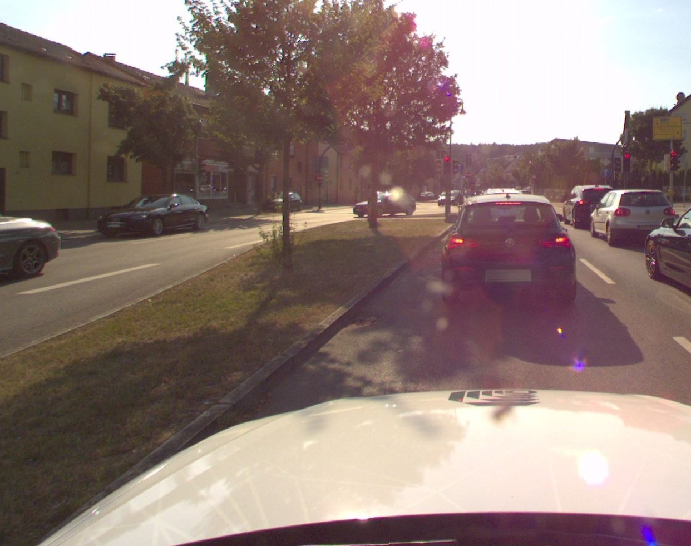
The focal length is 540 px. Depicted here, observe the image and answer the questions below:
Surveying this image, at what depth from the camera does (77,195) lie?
29.0 meters

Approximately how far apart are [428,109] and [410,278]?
1062 centimetres

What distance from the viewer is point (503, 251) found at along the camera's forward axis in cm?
634

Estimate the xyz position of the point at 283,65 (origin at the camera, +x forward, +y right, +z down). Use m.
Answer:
(8.21, -0.89, -3.05)

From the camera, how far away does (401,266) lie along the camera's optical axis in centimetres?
1001

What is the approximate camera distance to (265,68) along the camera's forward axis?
320 inches

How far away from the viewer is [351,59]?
27.8 ft

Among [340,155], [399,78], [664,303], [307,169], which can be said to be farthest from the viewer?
[340,155]

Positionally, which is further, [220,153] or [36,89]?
[220,153]

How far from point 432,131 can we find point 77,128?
18.6 m

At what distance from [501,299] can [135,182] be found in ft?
96.6

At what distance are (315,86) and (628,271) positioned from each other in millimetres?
6135

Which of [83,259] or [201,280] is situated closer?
[201,280]

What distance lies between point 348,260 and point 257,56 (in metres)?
4.44

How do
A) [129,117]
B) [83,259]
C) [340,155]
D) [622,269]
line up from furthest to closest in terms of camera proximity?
[340,155]
[129,117]
[83,259]
[622,269]

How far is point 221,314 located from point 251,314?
33cm

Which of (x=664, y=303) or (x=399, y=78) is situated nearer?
(x=664, y=303)

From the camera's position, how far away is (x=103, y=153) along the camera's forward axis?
30179 mm

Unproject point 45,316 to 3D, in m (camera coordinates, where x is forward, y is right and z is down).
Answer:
(8.05, -3.53, 0.45)

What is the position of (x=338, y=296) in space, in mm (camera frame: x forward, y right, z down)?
(7456, -17, 292)

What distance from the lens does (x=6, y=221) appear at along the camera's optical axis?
38.9 feet

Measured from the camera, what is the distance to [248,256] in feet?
41.7

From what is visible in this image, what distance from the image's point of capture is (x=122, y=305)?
8.33m
